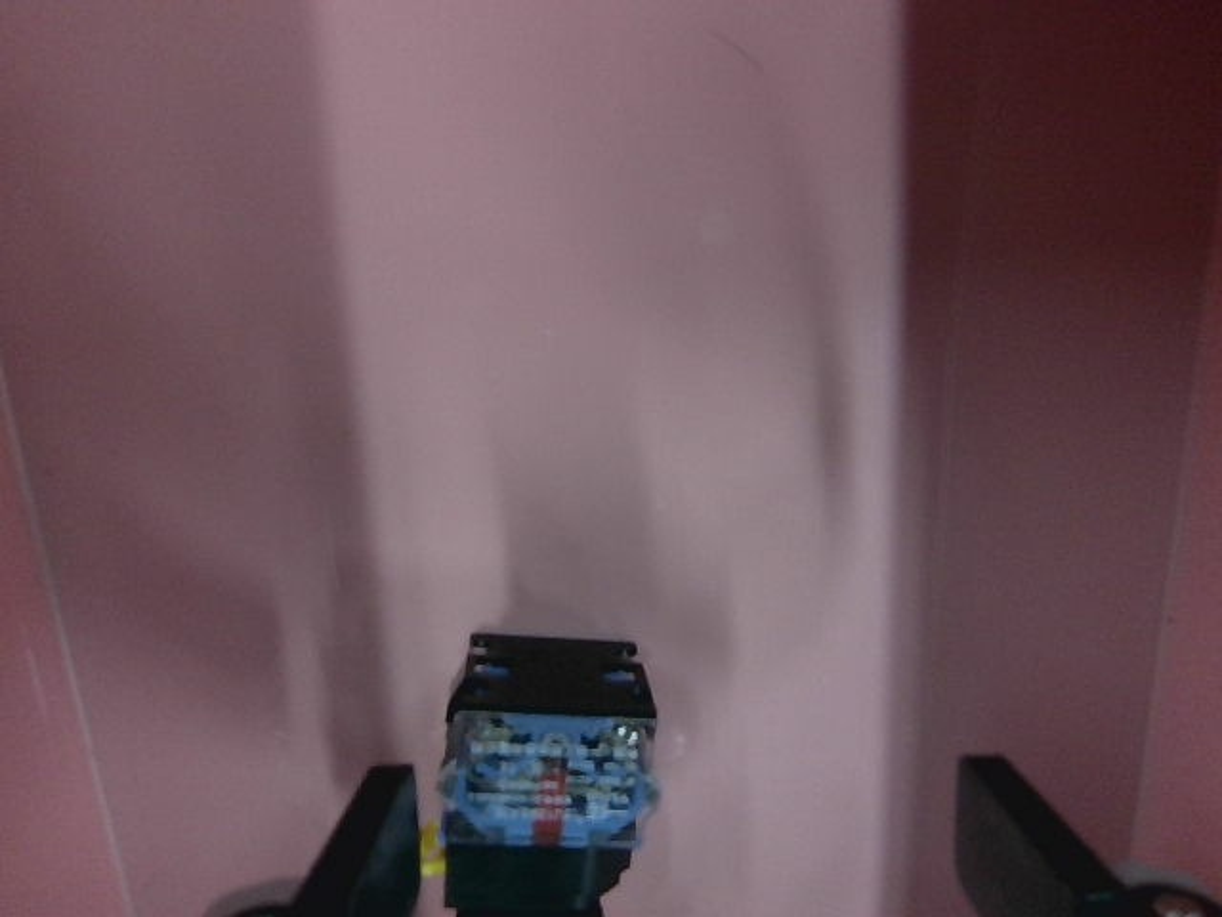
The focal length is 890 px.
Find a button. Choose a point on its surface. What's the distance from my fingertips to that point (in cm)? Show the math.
Where the fingertips would meet: at (680, 780), depth ≈ 16.0 cm
Button: at (554, 784), depth ≈ 14.4 cm
Forward = object depth − fingertip depth = 14.4 − 16.0 = -1.6 cm
Right of the fingertips ≈ -2.2 cm
Down from the fingertips ≈ -0.5 cm
Straight-line distance = √(forward² + right² + down²) = √((-1.6)² + (-2.2)² + (-0.5)²) = 2.8 cm
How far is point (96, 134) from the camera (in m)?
0.137
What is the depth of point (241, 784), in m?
0.169
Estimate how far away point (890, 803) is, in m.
0.186
